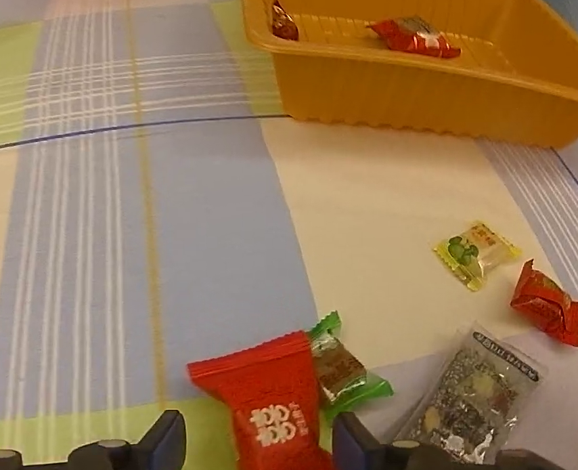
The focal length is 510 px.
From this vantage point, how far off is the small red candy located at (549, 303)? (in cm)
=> 22.7 centimeters.
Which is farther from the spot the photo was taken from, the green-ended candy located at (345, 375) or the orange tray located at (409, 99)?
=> The orange tray.
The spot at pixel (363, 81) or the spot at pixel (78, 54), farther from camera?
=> The spot at pixel (78, 54).
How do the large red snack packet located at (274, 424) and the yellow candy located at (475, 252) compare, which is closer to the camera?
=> The large red snack packet.
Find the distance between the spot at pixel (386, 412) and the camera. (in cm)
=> 19.9 centimeters.
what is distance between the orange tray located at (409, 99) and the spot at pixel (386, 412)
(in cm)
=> 18.3 centimeters.
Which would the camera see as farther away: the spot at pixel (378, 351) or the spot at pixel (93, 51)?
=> The spot at pixel (93, 51).
